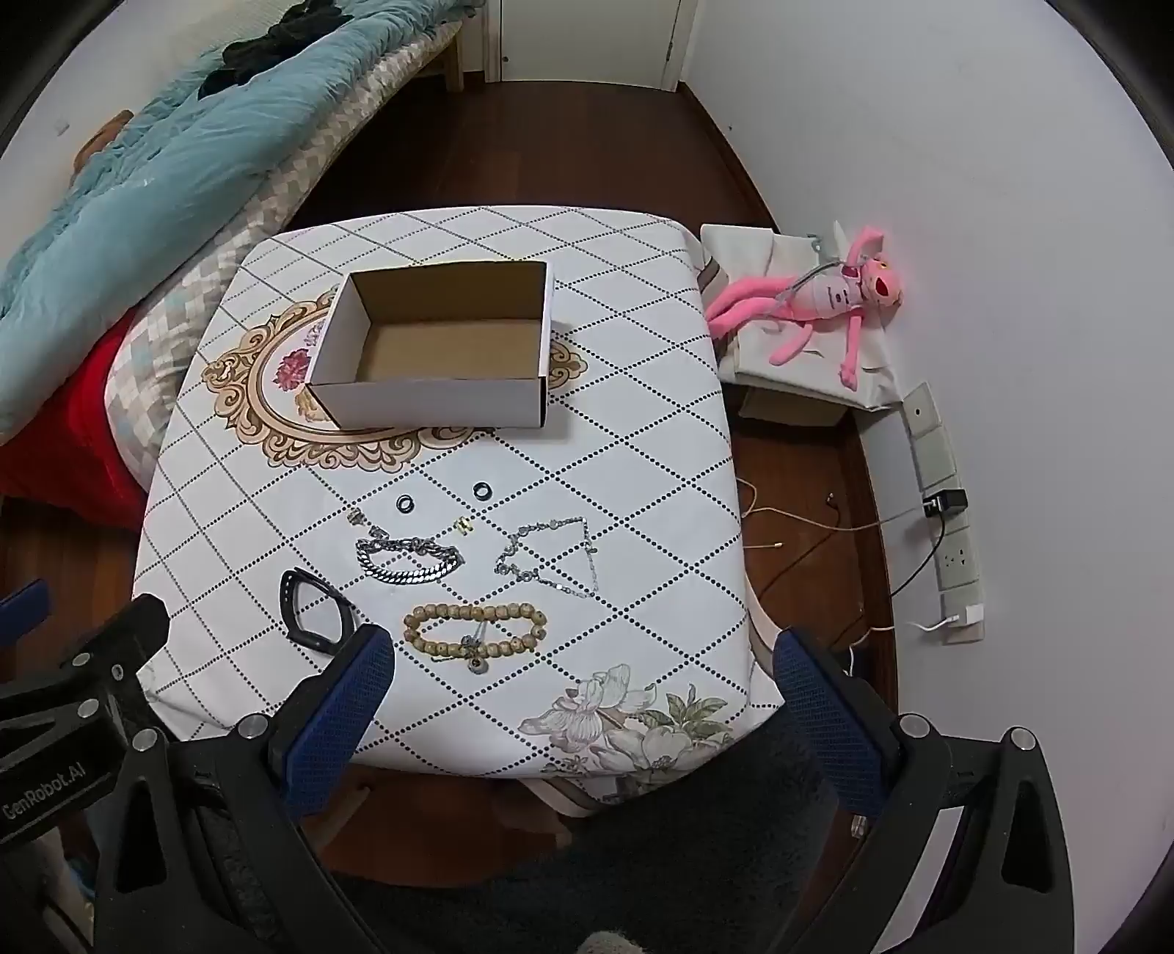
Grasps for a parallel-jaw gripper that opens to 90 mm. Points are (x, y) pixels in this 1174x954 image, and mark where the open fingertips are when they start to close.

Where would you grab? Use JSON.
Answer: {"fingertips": [[376, 432], [395, 376]]}

